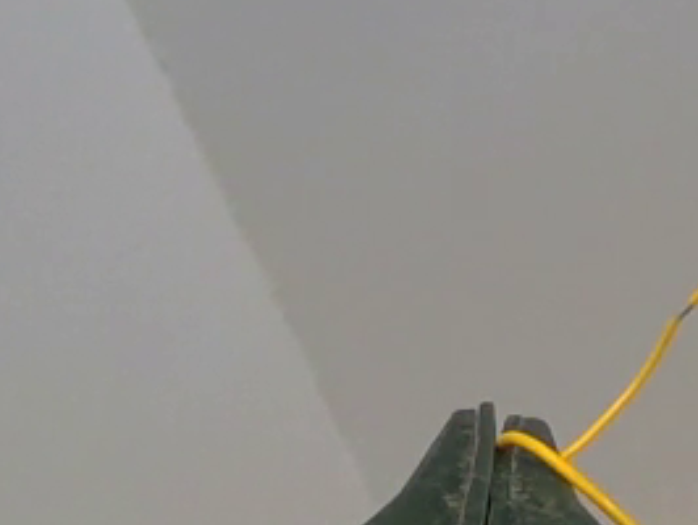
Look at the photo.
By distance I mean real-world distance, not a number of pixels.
[INFO] Euclidean distance the spot at (688, 190) to the spot at (329, 258): 8.5 inches
[INFO] nearest to cam (the spot at (339, 198)|the spot at (680, 43)): The spot at (680, 43)
[INFO] depth at the spot at (329, 258): 23.8 inches
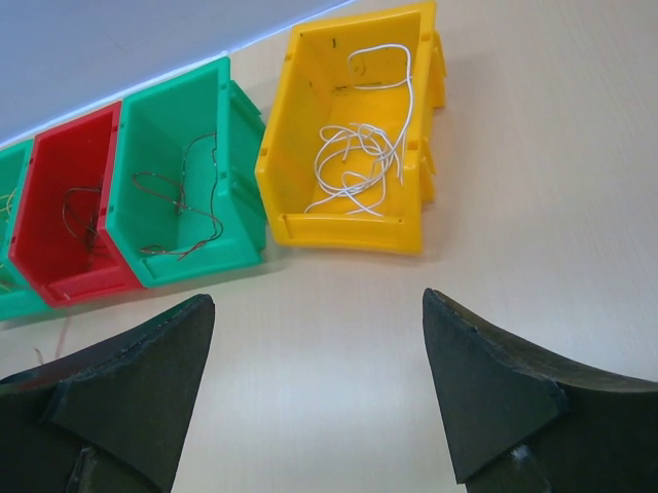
[INFO] Euclidean distance the spot at (434, 198) to the spot at (630, 299): 5.8 inches
[INFO] nearest to cam (the spot at (108, 298)|the spot at (604, 108)): The spot at (604, 108)
[INFO] depth at the spot at (427, 281): 12.1 inches
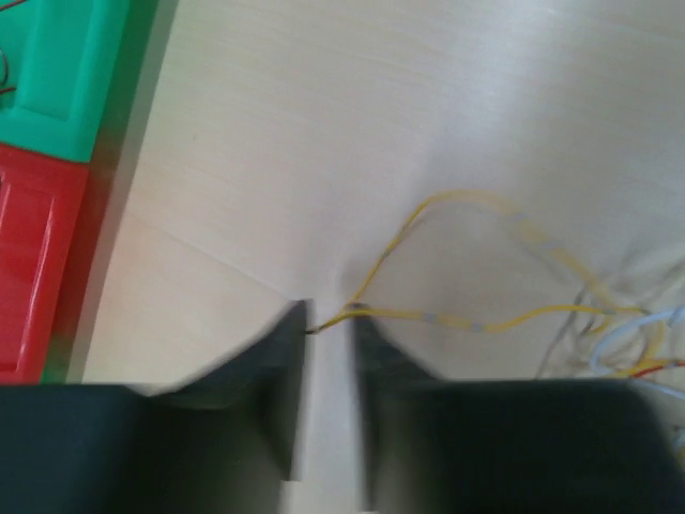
[INFO] Euclidean distance the spot at (547, 211) to the spot at (639, 346): 2.2 inches
[INFO] nearest to cam (the spot at (377, 275)|the spot at (109, 331)): The spot at (377, 275)
[INFO] depth at the spot at (660, 300): 5.4 inches
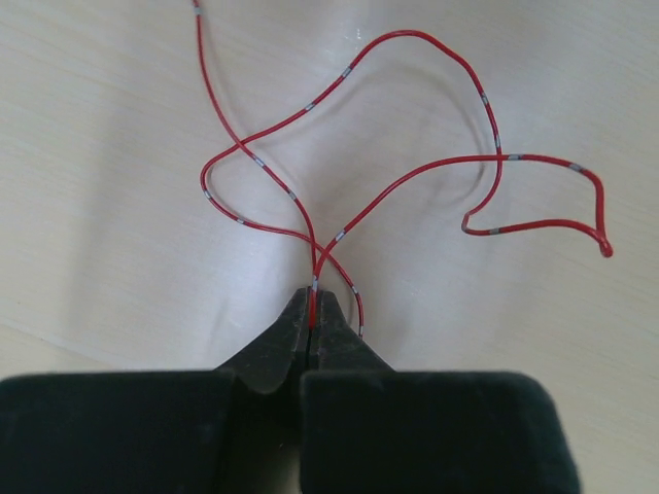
[INFO] Euclidean distance the spot at (15, 151) to the spot at (110, 108): 1.5 inches
[INFO] nearest to cam (the spot at (245, 82)|the spot at (2, 303)): The spot at (245, 82)
[INFO] depth at the spot at (179, 145): 5.4 inches
